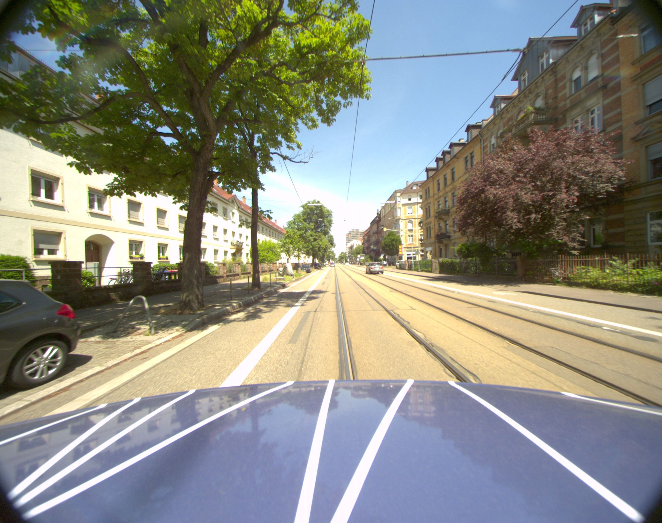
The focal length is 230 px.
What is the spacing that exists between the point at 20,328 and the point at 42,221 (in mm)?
14203

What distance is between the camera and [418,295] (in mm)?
11173

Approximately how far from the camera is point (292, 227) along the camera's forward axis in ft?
101

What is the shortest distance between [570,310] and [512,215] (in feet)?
22.9

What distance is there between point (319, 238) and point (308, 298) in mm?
38581

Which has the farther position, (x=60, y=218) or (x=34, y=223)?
(x=60, y=218)

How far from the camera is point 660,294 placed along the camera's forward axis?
798cm

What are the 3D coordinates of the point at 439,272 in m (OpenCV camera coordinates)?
(12.16, 0.92, 26.43)

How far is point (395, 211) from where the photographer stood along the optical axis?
63.1 m

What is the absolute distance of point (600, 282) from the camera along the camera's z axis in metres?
9.93

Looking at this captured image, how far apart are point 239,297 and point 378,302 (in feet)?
22.1

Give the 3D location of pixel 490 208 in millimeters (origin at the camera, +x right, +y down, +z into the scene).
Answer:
(10593, -3745, 15597)

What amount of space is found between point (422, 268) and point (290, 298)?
2303cm

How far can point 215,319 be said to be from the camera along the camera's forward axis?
716cm

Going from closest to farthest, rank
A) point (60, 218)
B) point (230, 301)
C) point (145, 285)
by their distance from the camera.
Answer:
point (230, 301), point (145, 285), point (60, 218)

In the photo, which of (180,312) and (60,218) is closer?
(180,312)

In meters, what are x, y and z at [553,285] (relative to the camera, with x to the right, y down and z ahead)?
(11.13, 1.05, 11.73)

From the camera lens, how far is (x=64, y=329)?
3.57 m

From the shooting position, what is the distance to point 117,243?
15.9 meters

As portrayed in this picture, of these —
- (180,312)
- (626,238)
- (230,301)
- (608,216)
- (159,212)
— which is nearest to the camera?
(180,312)

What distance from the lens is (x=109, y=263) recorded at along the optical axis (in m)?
15.6

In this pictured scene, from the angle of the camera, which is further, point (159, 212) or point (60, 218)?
point (159, 212)

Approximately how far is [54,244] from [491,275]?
26.8 metres
